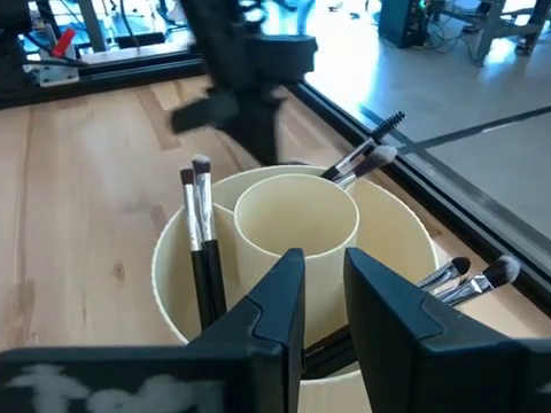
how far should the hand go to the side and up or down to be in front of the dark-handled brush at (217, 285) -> left: 0.053 metres and down: 0.057 metres
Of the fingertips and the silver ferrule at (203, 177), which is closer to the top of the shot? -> the silver ferrule at (203, 177)
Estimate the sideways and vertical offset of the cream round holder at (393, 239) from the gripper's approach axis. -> right: 0.049 metres and down: 0.046 metres
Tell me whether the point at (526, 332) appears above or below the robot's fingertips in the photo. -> below
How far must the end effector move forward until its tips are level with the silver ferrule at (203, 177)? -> 0.121 metres
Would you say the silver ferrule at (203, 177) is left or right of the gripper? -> left
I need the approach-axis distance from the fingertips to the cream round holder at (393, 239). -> 0.111 metres
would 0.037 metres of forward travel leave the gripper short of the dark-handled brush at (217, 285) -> yes
